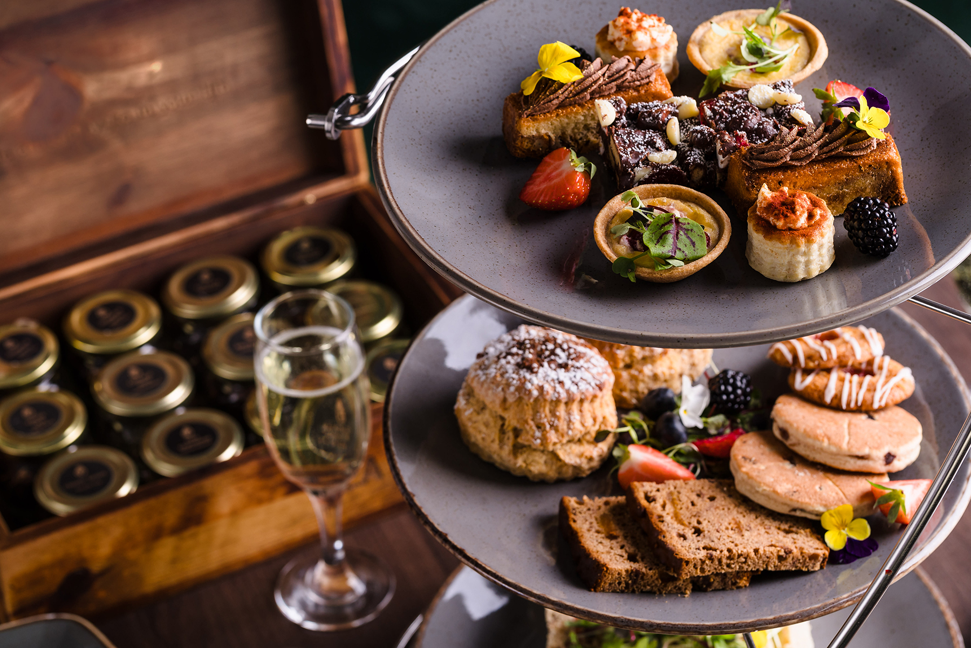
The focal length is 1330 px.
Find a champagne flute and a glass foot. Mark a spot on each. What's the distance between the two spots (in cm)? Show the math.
Champagne flute: pixel (318, 450), depth ≈ 66.2 cm
Glass foot: pixel (340, 605), depth ≈ 75.2 cm
Difference across the image ≈ 9.7 cm
Depth difference = 75.2 − 66.2 = 9.0 cm
Distance = √(difference across the image² + depth difference²) = √(9.7² + 9.0²) = 13.2 cm
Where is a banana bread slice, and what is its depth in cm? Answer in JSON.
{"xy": [720, 530], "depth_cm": 52.9}
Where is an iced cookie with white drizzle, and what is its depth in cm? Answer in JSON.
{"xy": [855, 385], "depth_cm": 55.3}
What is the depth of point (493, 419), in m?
0.564
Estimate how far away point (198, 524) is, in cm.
73.3
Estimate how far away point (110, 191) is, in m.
0.863
